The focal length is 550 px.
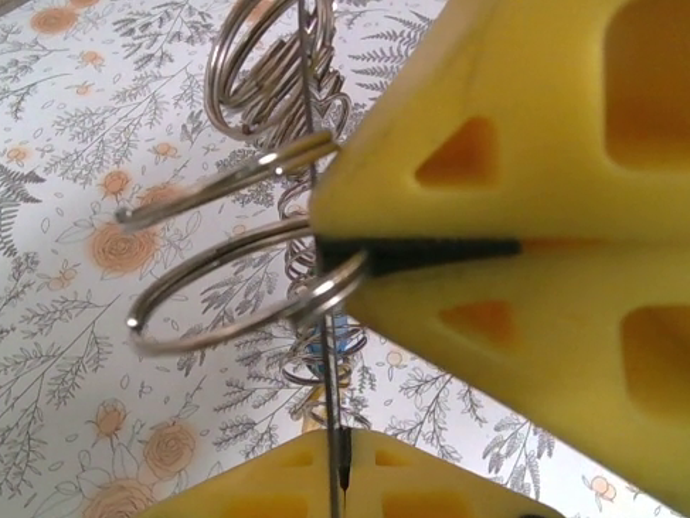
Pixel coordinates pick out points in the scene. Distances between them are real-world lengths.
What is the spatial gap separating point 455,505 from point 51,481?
28.7cm

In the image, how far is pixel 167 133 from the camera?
0.427 metres

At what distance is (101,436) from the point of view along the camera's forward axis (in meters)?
0.301

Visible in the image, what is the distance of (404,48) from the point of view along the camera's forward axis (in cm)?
50.7

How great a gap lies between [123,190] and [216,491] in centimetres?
36.2

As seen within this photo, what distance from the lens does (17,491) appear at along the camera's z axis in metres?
0.282

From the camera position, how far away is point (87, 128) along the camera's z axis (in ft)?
1.391

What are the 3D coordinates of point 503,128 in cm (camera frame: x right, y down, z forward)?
(1.0, -0.8, 3.5)

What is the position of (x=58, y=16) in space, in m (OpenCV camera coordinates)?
(-0.263, -0.224, 0.497)

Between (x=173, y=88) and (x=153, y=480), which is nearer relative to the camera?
(x=153, y=480)

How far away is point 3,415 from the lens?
30.3cm

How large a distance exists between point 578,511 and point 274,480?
0.936ft

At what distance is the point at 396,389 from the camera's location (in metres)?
0.329

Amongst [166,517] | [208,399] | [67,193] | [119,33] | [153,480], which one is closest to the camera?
[166,517]

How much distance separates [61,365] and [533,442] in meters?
0.278

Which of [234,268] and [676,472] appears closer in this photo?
[676,472]

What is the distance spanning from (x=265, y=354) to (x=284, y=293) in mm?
43

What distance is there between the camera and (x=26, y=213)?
0.377 metres

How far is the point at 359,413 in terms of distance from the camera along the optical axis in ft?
1.049

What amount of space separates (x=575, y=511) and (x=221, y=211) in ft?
0.942

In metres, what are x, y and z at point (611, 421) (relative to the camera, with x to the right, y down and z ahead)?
(0.020, 0.012, 0.042)

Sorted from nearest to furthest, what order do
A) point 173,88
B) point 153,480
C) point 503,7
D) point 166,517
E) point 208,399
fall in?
point 503,7 → point 166,517 → point 153,480 → point 208,399 → point 173,88

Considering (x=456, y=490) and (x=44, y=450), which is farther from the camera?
(x=44, y=450)
